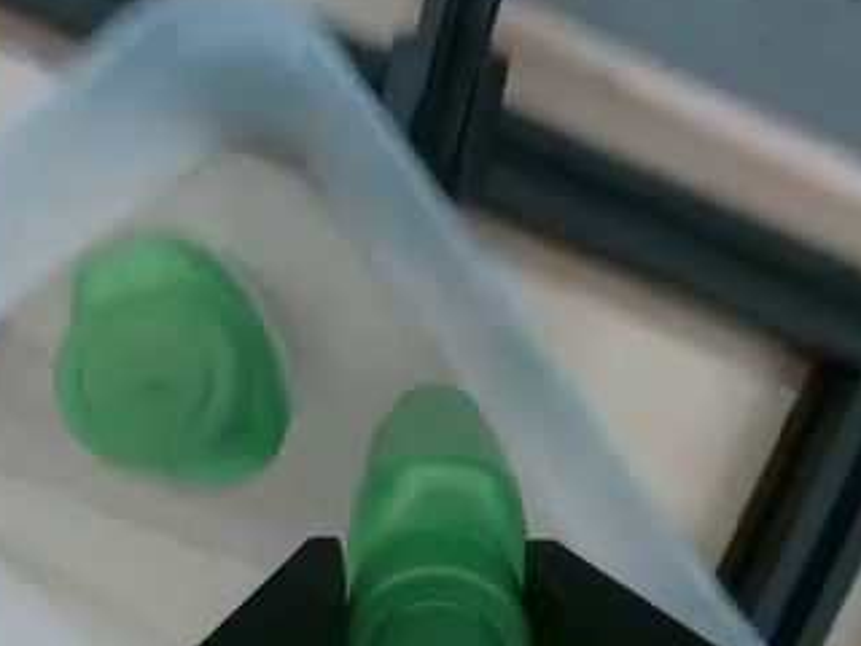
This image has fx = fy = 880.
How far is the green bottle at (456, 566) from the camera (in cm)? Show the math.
Real size ≈ 1.9 cm
Opposite edges: (351, 566), (523, 566)
Size in the image = 523 - 351 = 172 px
Depth = focal length × real size / size in the image = 880 × 1.9 / 172 = 9.7 cm
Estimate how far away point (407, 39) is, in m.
0.167
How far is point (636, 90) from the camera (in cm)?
19.5
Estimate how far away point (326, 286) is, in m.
0.195
